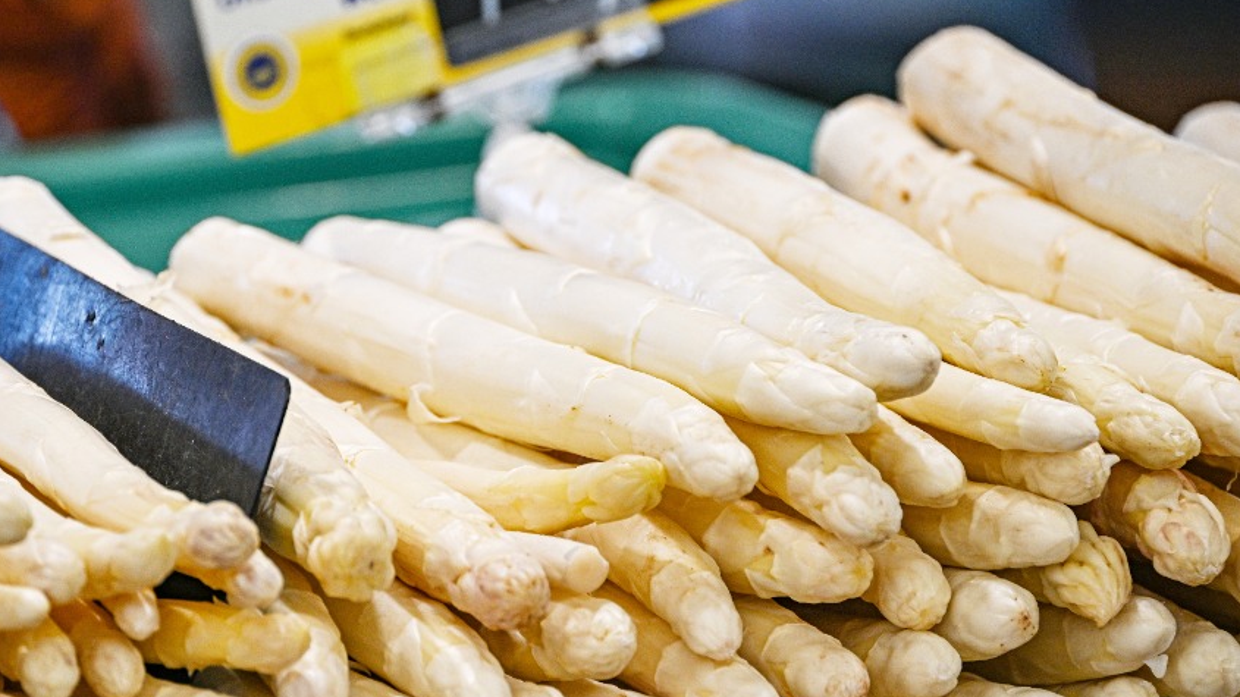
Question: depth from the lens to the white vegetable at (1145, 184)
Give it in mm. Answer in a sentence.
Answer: Relative to the camera, the white vegetable at (1145, 184) sits at a depth of 801 millimetres.

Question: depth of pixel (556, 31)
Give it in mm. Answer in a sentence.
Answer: Relative to the camera, pixel (556, 31) sits at a depth of 1078 millimetres.

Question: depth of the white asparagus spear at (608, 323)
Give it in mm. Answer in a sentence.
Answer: Relative to the camera, the white asparagus spear at (608, 323) sits at a depth of 754 millimetres.

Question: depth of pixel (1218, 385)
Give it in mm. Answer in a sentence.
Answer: Relative to the camera, pixel (1218, 385) sits at a depth of 730 millimetres.

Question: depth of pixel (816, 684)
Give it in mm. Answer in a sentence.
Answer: Relative to the camera, pixel (816, 684) sits at a depth of 702 millimetres.

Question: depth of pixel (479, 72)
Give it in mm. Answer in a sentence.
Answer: Relative to the camera, pixel (479, 72) sits at a depth of 1067 millimetres.

